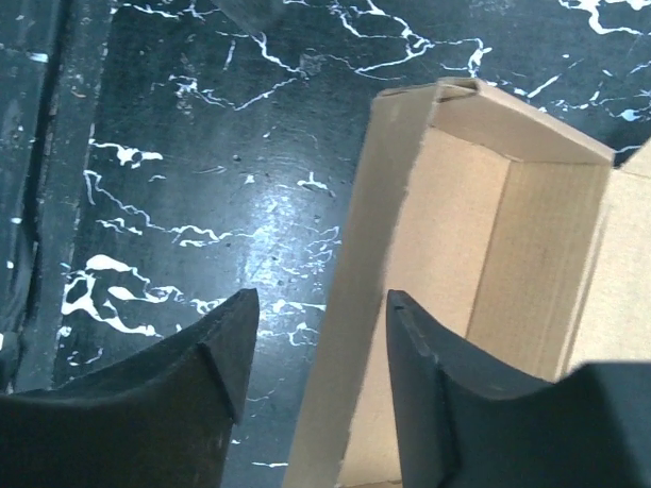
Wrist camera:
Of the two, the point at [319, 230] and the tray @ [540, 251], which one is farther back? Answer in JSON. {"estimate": "point at [319, 230]"}
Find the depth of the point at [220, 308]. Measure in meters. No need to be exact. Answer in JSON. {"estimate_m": 0.12}
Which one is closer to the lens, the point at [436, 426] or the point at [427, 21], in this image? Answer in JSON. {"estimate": "point at [436, 426]"}
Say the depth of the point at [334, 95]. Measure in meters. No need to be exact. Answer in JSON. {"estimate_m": 0.24}
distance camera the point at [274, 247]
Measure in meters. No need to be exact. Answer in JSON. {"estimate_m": 0.25}
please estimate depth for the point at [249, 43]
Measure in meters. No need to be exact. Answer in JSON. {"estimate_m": 0.25}
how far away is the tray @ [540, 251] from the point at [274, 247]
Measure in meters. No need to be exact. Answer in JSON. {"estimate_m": 0.14}
